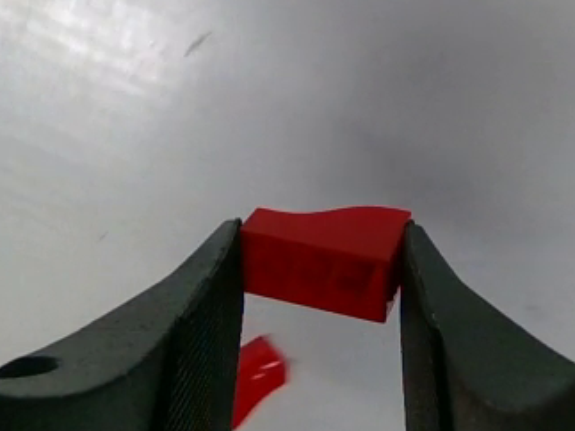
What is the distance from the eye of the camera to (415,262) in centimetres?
12.0

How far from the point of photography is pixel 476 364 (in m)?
0.078

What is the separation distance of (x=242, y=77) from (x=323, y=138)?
0.097 ft

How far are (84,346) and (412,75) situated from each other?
0.453 feet

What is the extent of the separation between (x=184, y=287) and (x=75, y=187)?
117 millimetres

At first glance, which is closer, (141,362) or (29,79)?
(141,362)

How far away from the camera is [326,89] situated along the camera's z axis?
0.657ft

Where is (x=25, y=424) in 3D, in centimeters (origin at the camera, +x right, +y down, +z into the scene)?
(-1.8, 1.4, 5.2)

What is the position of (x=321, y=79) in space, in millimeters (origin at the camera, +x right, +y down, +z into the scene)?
(10, -39, 199)

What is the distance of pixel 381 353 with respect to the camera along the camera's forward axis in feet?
0.797

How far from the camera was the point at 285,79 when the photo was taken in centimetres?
19.9

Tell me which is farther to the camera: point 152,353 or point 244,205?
point 244,205

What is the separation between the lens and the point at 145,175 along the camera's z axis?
0.698 ft

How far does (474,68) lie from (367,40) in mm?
33

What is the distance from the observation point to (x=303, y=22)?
7.54 inches

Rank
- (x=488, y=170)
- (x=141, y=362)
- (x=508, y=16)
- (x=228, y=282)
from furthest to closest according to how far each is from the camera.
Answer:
(x=488, y=170) → (x=508, y=16) → (x=228, y=282) → (x=141, y=362)

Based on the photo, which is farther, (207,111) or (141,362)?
(207,111)

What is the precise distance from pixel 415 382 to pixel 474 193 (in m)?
0.122

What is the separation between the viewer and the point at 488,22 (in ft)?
0.627

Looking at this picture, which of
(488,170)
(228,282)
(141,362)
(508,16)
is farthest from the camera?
(488,170)

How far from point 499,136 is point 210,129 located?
0.285 feet

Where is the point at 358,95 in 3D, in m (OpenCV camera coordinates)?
(0.021, -0.035, 0.201)

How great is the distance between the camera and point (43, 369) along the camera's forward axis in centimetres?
7.9
